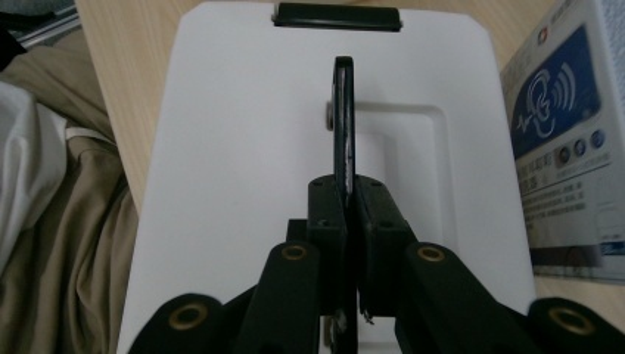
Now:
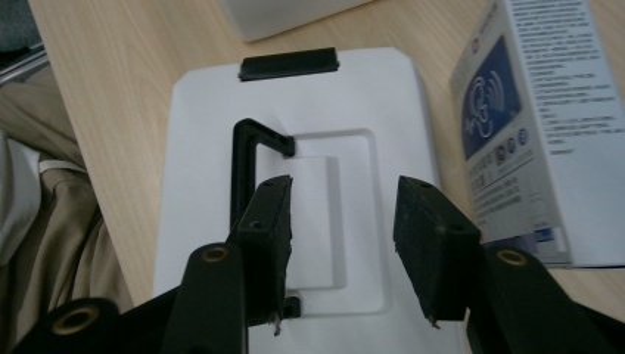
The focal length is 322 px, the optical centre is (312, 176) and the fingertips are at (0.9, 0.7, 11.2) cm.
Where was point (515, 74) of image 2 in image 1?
[596, 69]
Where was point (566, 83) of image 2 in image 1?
out of view
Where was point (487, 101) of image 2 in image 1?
[551, 97]
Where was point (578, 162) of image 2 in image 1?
out of view
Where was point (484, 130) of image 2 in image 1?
[543, 129]
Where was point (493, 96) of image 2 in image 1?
[560, 92]
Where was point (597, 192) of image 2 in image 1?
out of view
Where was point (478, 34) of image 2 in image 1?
[548, 22]
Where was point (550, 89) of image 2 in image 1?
out of view
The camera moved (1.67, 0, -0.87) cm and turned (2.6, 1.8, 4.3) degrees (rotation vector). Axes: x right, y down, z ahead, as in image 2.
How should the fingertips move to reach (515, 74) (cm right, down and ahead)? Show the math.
Match in image 1: (596, 69)
Lens distortion: small
Corrected for the turn = (596, 69) rotated by (-2.6, -1.8, -4.3) degrees = (567, 68)
Shift in x = 567 - 515 = 52 px
Pixels from centre = 567 - 312 = 255 px
Depth = (focal length × move right - pixels from centre × move ahead) / shift = (322 × 1.67 - 255 × (-0.87)) / 52 = (537.74 - (-221.85)) / 52 = 759.59 / 52 = 14.6 cm
Right of the camera = (x - centre x) × depth / focal length = (515 - 312) × 14.6 / 322 = 9.2 cm
Down from the camera = (y - centre y) × depth / focal length = (74 - 176) × 14.6 / 322 = -4.6 cm
From the fingertips = (right, down, depth) - fingertips = (9.2, -4.6, 14.6) - (0.9, 0.7, 11.2) = (8.3, -5.3, 3.4) cm
Between the fingers? no
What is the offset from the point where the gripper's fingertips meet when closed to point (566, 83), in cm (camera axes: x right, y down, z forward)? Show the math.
Match in image 1: out of view, so can't triangulate
Depth ≈ 13.6 cm
Right of the camera ≈ 10.9 cm
Down from the camera ≈ -4.0 cm
From the fingertips = (right, down, depth) - fingertips = (10.9, -4.0, 13.6) - (0.9, 0.7, 11.2) = (10.0, -4.7, 2.4) cm
Between the fingers? no
